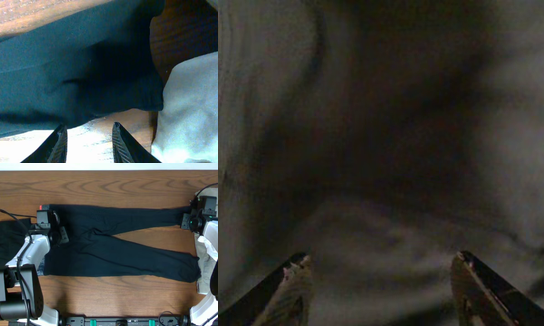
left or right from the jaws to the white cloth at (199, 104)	right
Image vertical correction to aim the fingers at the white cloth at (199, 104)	up
